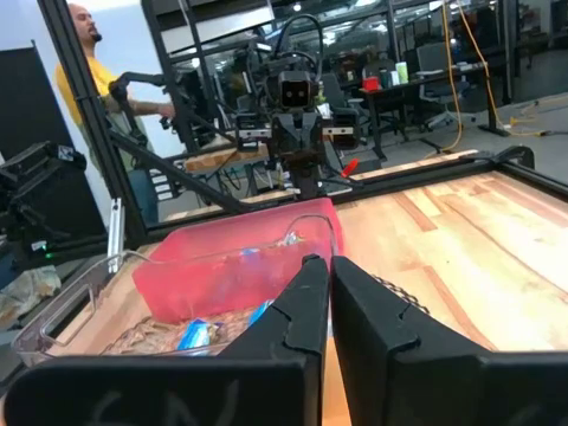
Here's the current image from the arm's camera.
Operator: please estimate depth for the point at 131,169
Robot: 32.2 inches from the camera.
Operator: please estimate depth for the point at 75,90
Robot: 27.3 inches from the camera.
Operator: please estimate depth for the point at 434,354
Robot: 2.3 inches from the camera.
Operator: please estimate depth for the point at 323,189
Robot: 30.4 inches from the camera.
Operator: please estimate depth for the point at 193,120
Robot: 76.1 inches from the camera.
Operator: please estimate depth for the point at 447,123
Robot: 184.6 inches from the camera.
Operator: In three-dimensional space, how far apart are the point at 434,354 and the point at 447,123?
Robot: Around 203.7 inches, point to point.
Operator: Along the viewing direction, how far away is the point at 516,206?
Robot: Somewhere near 22.1 inches.
